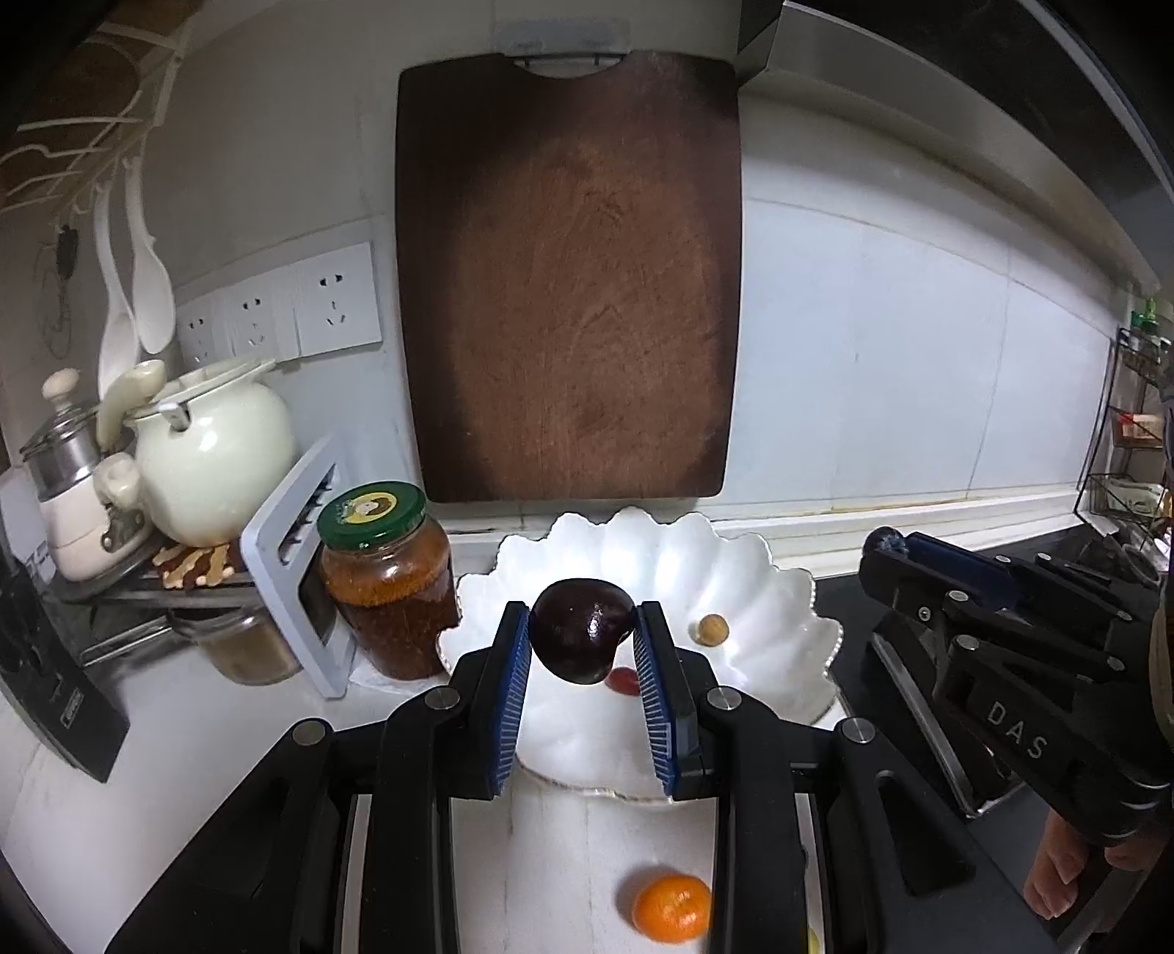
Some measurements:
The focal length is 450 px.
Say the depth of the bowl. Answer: 11.2 inches.
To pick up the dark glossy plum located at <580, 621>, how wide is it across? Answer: 1.0 inches.
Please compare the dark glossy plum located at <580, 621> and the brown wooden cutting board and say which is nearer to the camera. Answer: The dark glossy plum.
